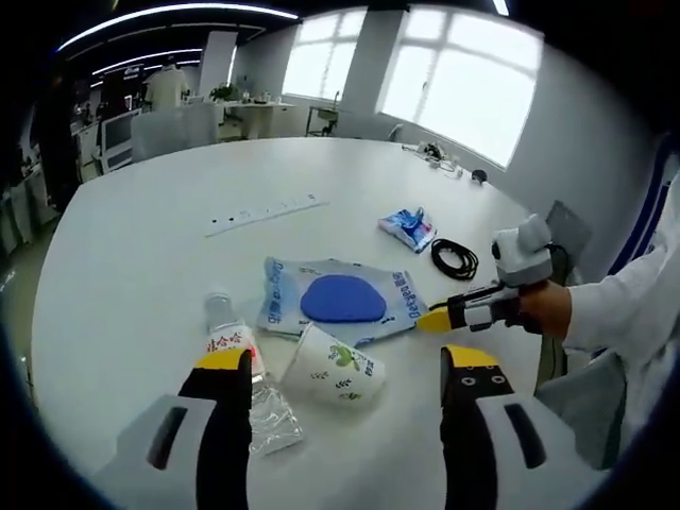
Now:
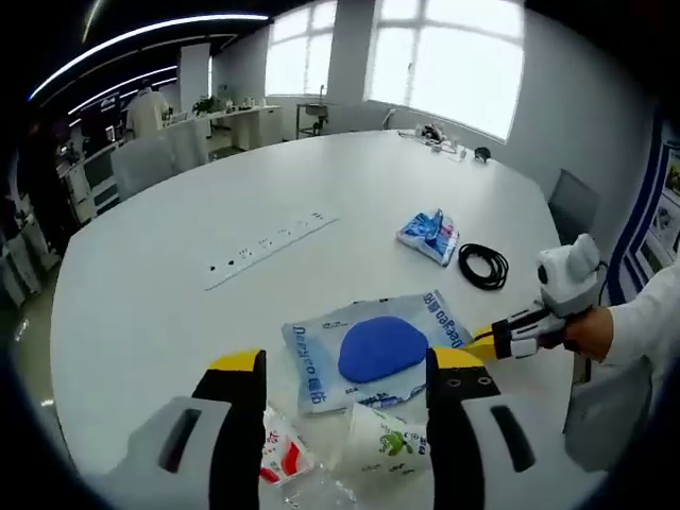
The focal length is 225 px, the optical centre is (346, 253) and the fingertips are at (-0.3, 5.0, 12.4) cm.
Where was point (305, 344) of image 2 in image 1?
[279, 276]
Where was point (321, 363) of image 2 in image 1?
[287, 294]
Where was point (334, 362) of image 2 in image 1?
[298, 297]
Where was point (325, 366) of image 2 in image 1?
[290, 297]
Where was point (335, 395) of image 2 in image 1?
[289, 321]
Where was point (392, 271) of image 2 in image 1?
[369, 248]
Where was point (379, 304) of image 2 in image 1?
[352, 266]
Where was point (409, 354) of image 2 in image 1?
[366, 311]
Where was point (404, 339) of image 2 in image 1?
[365, 298]
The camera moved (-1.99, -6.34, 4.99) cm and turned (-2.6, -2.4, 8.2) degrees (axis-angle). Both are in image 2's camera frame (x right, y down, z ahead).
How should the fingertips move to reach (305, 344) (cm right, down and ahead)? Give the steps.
In image 1: (279, 276)
Lens distortion: too large to triangulate
Depth by eye ≈ 22.6 cm
Right of the camera ≈ -4.5 cm
Down from the camera ≈ 9.9 cm
Offset = (right, down, depth) − fingertips = (-4.5, 9.9, 22.6) − (-0.3, 5.0, 12.4) = (-4.2, 4.9, 10.2) cm
Between the fingers? no
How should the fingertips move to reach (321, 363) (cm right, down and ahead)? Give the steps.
In image 1: (287, 294)
Lens distortion: too large to triangulate
Depth by eye ≈ 21.8 cm
Right of the camera ≈ -2.7 cm
Down from the camera ≈ 11.8 cm
Offset = (right, down, depth) − fingertips = (-2.7, 11.8, 21.8) − (-0.3, 5.0, 12.4) = (-2.4, 6.8, 9.4) cm
Between the fingers? no
